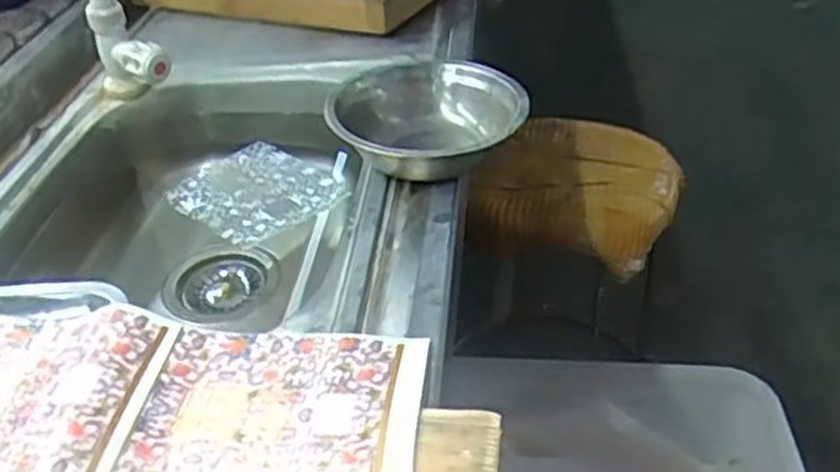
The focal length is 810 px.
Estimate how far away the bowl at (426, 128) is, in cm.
68.8
